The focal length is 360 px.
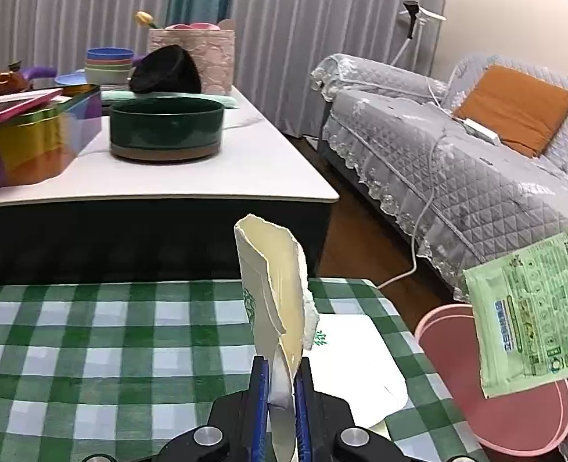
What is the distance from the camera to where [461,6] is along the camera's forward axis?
177.4cm

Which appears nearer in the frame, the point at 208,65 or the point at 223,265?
the point at 223,265

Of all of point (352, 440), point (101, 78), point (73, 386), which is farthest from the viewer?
point (101, 78)

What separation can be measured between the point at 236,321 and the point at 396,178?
946 mm

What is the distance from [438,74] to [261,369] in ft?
8.211

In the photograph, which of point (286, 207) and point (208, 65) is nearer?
point (286, 207)

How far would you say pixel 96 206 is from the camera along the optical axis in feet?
0.976

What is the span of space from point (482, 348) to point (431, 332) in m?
0.228

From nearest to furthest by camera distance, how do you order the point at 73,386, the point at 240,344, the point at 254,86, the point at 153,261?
the point at 73,386, the point at 240,344, the point at 153,261, the point at 254,86

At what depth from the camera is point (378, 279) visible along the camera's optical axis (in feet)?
3.279

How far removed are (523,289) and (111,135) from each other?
0.434m

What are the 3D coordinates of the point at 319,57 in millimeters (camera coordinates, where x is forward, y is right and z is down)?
(2037, 218, -1084)

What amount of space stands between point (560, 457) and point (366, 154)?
3.853 feet

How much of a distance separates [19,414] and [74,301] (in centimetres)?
13.2

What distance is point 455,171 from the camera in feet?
2.815

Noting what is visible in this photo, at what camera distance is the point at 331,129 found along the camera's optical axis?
5.397 feet

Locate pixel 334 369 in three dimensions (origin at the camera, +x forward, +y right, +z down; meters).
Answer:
(0.170, 0.026, 0.069)

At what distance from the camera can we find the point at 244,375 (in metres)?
0.269

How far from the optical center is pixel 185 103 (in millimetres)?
455

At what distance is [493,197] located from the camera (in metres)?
0.731

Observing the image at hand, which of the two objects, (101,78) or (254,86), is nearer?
(101,78)

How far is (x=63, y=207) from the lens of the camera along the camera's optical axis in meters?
0.288

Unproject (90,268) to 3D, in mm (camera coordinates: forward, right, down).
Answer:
(324, -196, 33)
